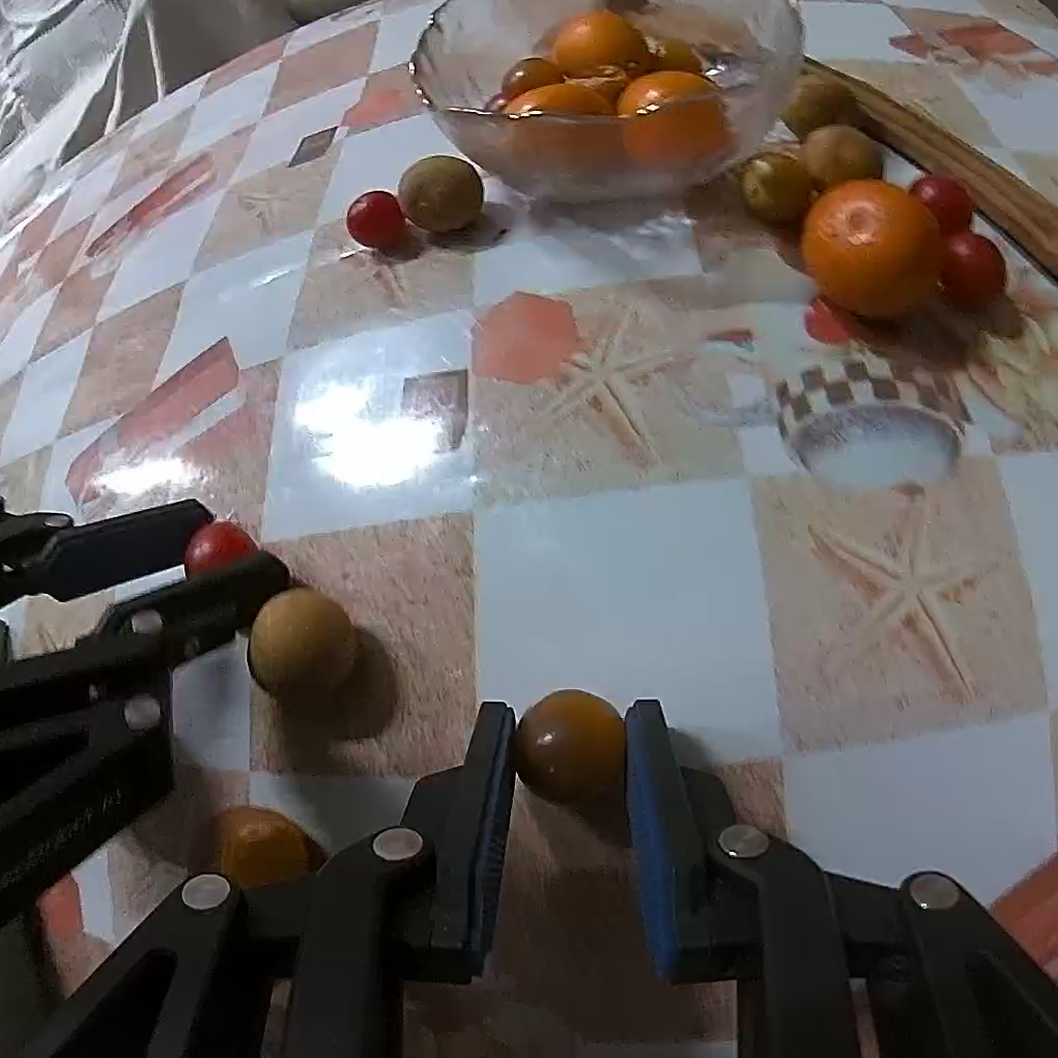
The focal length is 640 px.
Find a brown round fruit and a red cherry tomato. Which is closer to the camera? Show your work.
Brown round fruit: at (572, 736), depth ≈ 11.2 cm
Red cherry tomato: at (221, 540), depth ≈ 14.9 cm
Depths: 11.2 < 14.9
Closer to the camera: brown round fruit
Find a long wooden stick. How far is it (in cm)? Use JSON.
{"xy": [1027, 217], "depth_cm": 13.6}
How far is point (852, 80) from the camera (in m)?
0.167
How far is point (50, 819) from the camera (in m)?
0.067
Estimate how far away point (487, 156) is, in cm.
15.8
